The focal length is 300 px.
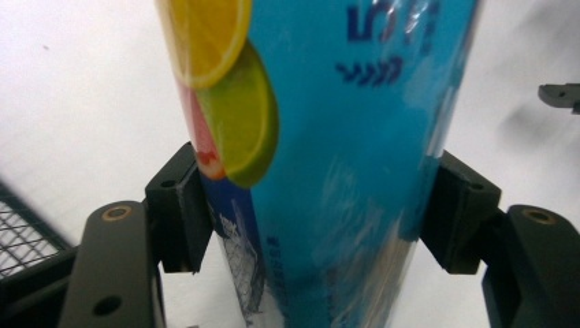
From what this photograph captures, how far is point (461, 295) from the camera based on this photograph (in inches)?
8.00

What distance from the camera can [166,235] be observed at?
7.8cm

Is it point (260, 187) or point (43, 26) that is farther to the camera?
point (43, 26)

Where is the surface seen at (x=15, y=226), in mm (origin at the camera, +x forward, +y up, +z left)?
(196, -41, 182)

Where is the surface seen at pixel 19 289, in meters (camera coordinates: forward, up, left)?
(0.060, -0.026, 0.055)

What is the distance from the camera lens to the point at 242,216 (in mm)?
67

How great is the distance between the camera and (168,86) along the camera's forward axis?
0.673 ft

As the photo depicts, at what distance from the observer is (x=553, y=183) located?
0.209m

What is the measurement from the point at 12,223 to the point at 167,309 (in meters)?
0.117

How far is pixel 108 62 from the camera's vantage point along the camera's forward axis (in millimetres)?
205

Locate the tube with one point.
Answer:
(342, 123)

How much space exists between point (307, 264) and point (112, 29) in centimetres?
22.1

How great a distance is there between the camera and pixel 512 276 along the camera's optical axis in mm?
66

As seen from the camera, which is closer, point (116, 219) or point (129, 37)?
point (116, 219)

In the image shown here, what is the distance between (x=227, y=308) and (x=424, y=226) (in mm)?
156

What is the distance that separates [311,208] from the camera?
0.200ft

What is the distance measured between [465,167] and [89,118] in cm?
22.4
